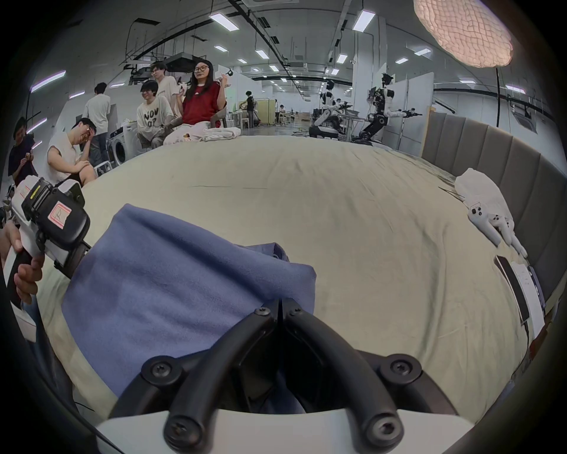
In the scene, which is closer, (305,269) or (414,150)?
(305,269)

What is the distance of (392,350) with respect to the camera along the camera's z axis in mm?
89

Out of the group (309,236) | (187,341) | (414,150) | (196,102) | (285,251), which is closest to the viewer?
(187,341)

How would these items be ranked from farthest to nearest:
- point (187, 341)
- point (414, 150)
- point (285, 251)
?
1. point (414, 150)
2. point (285, 251)
3. point (187, 341)

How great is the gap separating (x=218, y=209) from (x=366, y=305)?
223mm

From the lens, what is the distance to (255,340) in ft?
0.21

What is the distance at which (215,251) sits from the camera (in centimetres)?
12.4

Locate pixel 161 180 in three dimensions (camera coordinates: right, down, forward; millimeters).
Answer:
(-313, -121, 343)

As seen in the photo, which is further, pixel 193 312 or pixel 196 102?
pixel 196 102

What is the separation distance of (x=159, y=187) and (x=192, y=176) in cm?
8.3

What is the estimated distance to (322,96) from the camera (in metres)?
3.07

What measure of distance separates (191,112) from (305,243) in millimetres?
1555

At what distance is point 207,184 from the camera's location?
0.31 metres

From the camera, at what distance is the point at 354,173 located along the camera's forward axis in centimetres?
38.9

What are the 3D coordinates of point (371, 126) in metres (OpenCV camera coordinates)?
(1.350, -1.544, 2.051)

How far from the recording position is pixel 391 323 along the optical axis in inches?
4.23

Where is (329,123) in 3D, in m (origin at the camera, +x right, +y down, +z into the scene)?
(1.222, -2.767, 3.810)

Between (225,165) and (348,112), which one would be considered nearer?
(225,165)

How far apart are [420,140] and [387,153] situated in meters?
2.19

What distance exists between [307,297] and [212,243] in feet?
0.28

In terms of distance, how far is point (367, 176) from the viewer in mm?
376

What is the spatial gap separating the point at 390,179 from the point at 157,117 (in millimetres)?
2298

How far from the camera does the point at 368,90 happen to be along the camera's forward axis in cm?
378.2
